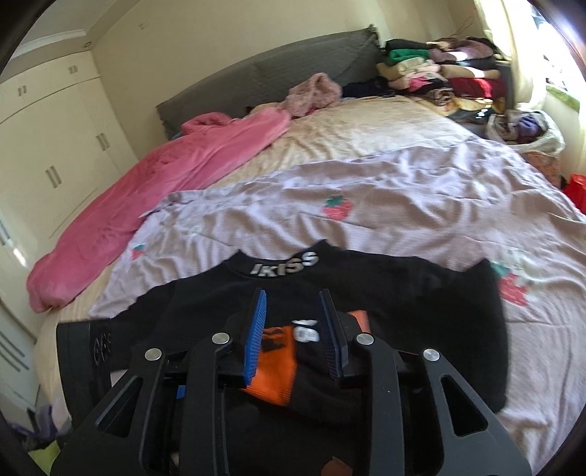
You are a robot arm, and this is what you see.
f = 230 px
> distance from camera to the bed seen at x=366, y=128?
74.4 centimeters
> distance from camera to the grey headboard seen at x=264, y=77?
152.0 centimeters
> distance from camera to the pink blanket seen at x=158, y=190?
72.4 centimeters
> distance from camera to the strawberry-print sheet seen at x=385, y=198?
33.9 centimeters
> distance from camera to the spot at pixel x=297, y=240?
35.5 centimeters
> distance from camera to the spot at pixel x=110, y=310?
37.5 centimeters
